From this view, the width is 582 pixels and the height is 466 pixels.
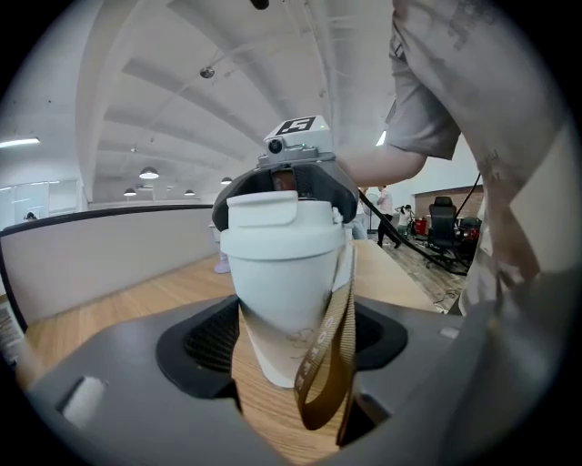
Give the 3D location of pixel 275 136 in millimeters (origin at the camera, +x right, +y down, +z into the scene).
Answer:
(-16, -127, 162)

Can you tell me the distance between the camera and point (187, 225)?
530 mm

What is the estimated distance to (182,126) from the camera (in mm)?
2741

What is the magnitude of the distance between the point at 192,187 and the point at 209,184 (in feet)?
2.83

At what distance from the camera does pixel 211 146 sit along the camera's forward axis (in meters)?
4.29

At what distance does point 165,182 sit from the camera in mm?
4456

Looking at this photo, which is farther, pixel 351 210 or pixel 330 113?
pixel 330 113

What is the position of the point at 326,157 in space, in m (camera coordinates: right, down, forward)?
(0.049, -0.088, 0.152)

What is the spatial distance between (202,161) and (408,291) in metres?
6.88

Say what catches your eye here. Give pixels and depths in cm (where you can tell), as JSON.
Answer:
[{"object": "brown strap", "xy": [331, 360]}, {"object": "white bottle", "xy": [286, 273], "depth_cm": 6.0}]

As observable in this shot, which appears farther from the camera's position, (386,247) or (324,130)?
(386,247)

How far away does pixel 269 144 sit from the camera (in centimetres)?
15.8

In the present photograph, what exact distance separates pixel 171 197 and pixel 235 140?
3766 millimetres

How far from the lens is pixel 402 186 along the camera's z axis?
13.543 feet

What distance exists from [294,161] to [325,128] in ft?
0.19

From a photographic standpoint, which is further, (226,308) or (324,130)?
(324,130)

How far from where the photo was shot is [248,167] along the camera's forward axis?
5.77 m

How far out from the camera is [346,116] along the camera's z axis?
117.25 inches
